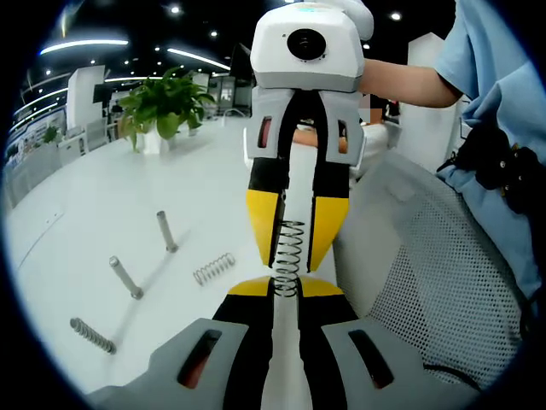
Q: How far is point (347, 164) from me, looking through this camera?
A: 11 centimetres
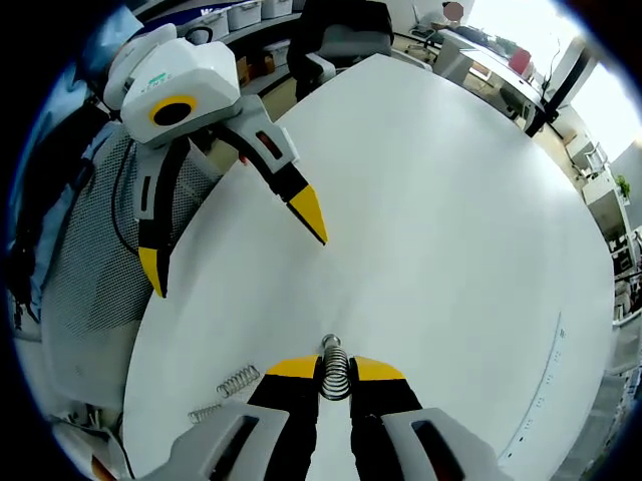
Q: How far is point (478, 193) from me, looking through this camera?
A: 25 centimetres
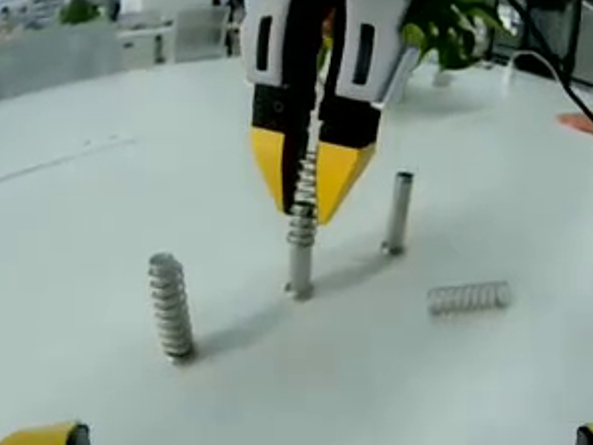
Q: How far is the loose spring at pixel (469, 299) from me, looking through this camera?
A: 24 centimetres
